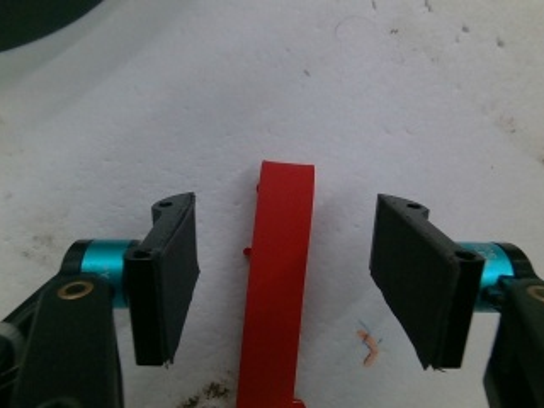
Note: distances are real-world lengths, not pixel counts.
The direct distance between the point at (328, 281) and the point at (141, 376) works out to 6.7 cm.
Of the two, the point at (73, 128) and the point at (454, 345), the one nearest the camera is the point at (454, 345).
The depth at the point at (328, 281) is 12.4 cm.
